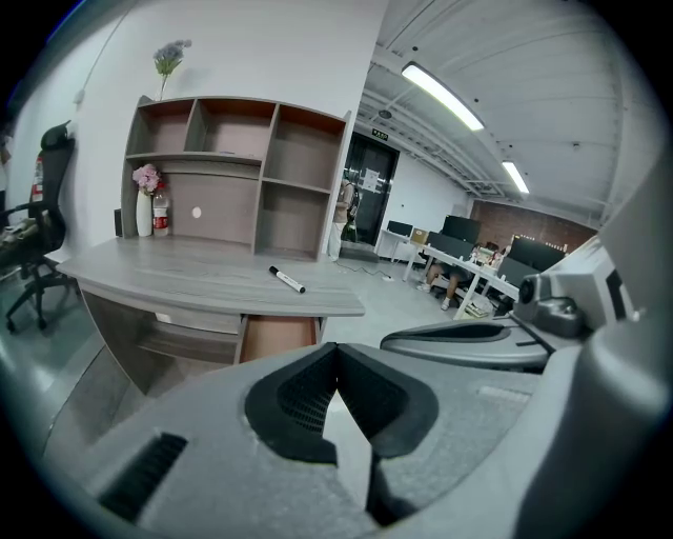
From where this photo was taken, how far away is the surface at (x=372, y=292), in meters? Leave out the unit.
2.117
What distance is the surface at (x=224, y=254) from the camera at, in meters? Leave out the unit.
0.489
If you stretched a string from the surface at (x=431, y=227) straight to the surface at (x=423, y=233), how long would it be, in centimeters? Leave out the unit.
207.4
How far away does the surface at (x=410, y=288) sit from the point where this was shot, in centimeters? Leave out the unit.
250.9
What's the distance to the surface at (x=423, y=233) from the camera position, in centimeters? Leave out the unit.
247.2
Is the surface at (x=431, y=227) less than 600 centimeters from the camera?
Yes.
